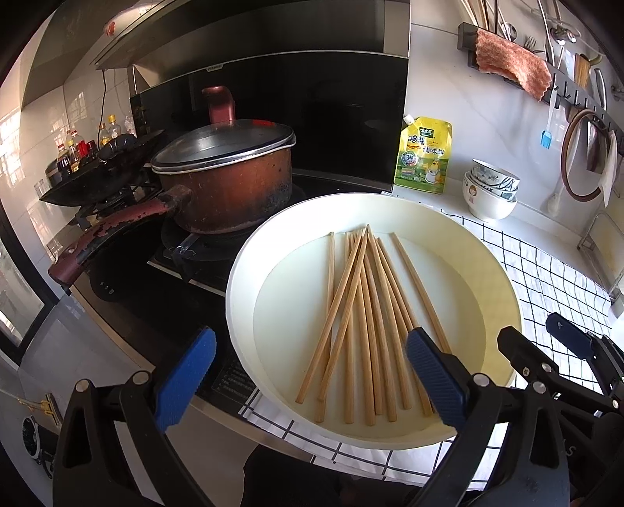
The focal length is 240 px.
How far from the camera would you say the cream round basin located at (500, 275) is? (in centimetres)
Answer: Close to 20.7 cm.
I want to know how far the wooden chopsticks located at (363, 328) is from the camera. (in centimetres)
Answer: The depth is 22.1 cm.
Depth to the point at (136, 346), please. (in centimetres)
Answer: Around 22.3 cm.
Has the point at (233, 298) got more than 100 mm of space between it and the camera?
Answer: yes
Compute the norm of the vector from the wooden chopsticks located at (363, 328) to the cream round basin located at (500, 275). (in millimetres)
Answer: They're about 171 mm apart.
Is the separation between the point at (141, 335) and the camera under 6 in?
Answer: no
